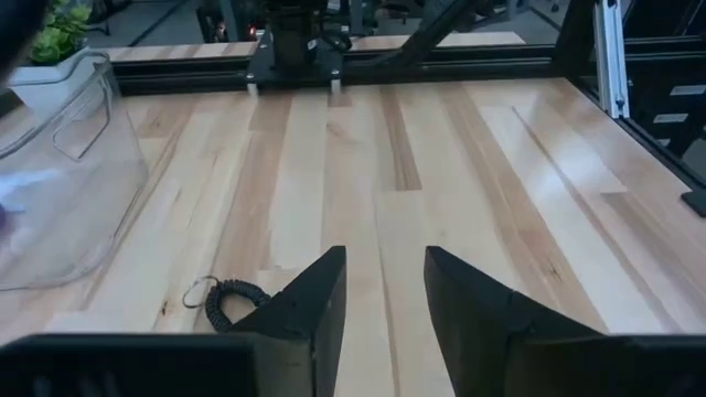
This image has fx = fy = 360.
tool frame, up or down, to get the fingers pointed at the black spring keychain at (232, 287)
Down.
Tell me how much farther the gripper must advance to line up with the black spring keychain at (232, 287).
Roughly 112 mm.
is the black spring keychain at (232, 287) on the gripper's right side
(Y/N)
N.
